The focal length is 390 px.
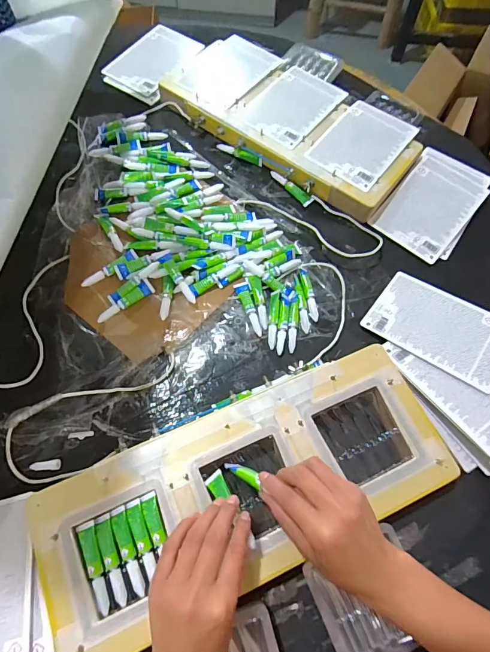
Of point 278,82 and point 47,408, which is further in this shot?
point 278,82

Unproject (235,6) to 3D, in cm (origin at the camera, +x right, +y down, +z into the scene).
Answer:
(-5.0, -171.8, 208.4)

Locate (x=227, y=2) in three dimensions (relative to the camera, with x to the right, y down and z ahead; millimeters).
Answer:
(-95, -1742, 2086)

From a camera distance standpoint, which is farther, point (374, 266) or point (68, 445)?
point (374, 266)

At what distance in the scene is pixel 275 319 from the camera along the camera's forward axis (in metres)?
0.52

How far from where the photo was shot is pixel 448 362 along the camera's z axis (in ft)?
1.56

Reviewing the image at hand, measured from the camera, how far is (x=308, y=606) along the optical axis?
393mm

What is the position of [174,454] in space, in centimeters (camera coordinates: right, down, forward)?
(-7.5, 13.7, 41.2)

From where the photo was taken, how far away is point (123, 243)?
1.790ft

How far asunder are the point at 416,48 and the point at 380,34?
8.12 inches

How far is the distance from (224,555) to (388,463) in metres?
0.21

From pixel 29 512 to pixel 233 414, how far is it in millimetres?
228

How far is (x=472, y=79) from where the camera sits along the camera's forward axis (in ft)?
4.48

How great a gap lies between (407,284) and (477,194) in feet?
0.67

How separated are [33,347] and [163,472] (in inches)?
9.45

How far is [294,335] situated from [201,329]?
12.3 centimetres

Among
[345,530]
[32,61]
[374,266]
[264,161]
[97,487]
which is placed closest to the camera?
[345,530]

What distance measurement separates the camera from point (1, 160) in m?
0.40

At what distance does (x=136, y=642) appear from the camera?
0.36 metres

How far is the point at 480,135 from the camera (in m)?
1.46

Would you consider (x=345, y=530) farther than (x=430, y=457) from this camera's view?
No

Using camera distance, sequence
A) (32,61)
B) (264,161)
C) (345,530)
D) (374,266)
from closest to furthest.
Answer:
(345,530) → (32,61) → (374,266) → (264,161)

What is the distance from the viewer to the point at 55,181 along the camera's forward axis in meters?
0.61
